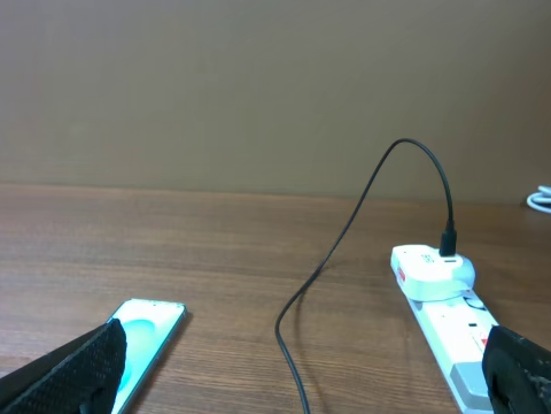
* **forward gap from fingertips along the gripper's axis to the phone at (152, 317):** 207 mm
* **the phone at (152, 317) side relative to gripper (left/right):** left
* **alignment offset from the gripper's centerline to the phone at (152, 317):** left 149 mm and down 175 mm
